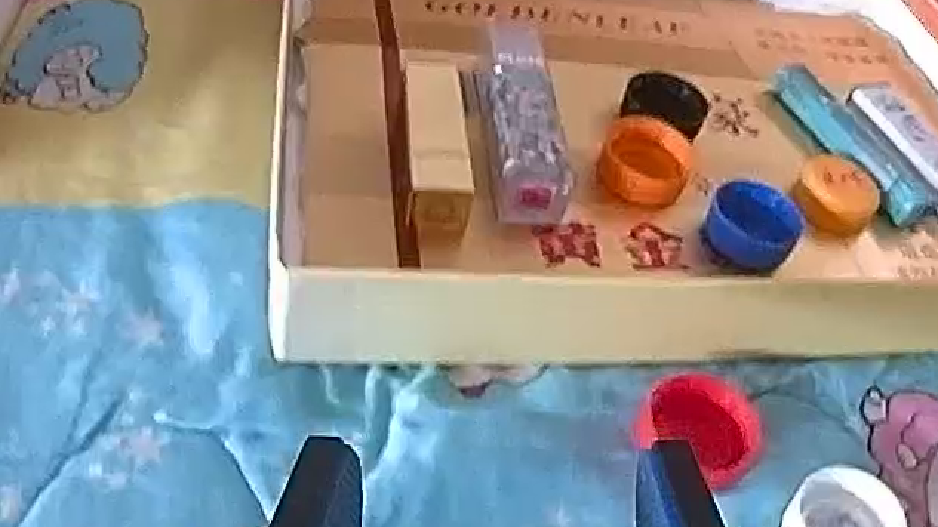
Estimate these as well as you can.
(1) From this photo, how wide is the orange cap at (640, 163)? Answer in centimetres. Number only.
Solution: 3.0
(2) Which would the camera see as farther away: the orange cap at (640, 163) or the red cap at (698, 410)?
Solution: orange cap
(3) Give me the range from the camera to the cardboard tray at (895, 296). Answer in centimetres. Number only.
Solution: 24.1
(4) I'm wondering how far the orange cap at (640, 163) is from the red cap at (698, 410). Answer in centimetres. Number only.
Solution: 10.1
